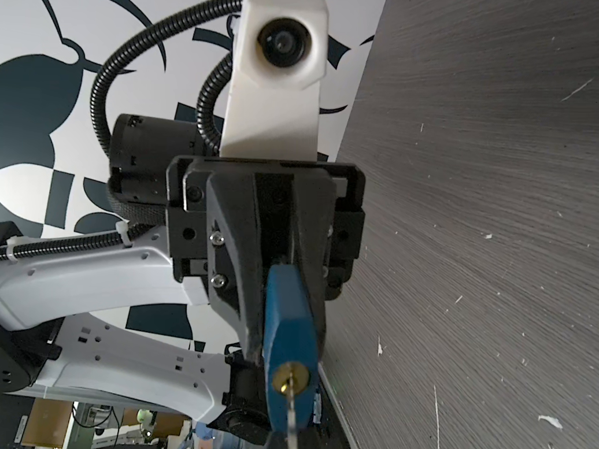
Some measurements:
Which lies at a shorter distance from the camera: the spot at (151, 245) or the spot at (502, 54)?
Going with the spot at (151, 245).

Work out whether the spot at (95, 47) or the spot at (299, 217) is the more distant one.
The spot at (95, 47) is the farther one.

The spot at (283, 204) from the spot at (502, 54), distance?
Estimated: 30.3 centimetres.

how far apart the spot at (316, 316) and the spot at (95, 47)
It comes to 66.7 centimetres.

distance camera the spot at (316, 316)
I'd say 13.5 centimetres.

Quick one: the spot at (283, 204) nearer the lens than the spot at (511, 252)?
yep

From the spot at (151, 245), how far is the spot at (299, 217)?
roughly 19.7 centimetres

